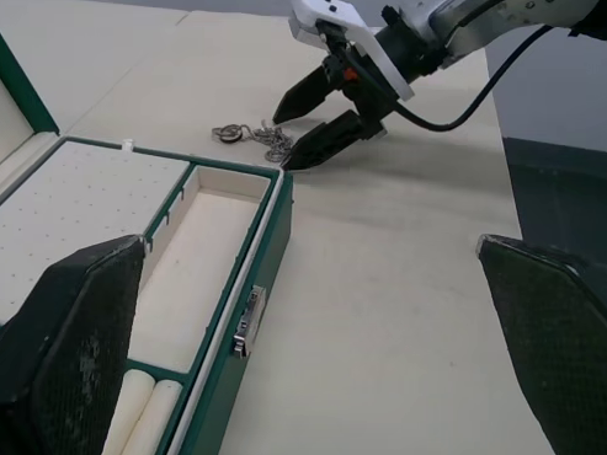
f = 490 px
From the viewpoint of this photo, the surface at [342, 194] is 0.379 meters away.
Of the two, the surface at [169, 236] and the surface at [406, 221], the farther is the surface at [406, 221].
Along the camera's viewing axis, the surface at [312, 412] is 0.254 meters out.
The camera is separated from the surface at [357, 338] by 0.287 meters.
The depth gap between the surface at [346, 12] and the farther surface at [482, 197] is 0.052 meters.
